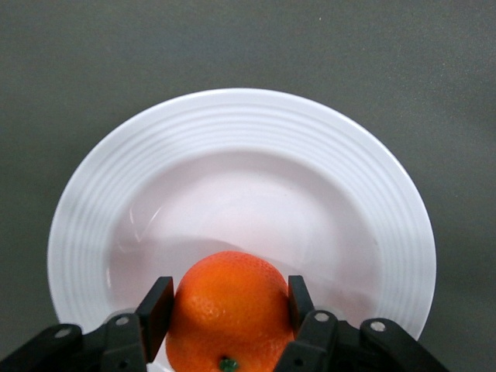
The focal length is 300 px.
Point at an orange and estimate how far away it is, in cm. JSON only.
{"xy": [231, 323], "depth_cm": 13.0}
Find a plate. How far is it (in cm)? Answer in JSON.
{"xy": [266, 173], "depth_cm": 17.3}
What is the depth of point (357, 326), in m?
0.19
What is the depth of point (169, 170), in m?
0.16
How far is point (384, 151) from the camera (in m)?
0.15
